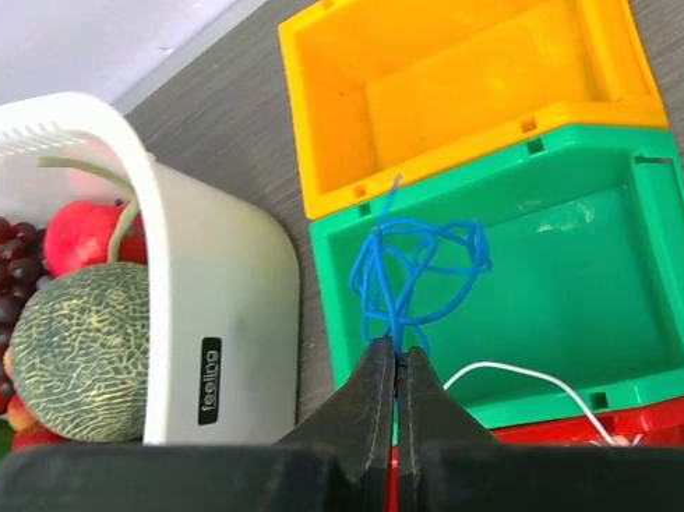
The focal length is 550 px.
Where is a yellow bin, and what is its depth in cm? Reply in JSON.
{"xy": [440, 60], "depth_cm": 34.7}
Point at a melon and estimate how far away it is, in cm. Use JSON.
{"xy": [80, 332], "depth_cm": 30.9}
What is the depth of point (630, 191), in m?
0.28
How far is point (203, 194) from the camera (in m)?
0.32
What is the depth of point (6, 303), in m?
0.42
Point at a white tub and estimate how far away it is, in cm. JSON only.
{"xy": [224, 261], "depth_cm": 29.9}
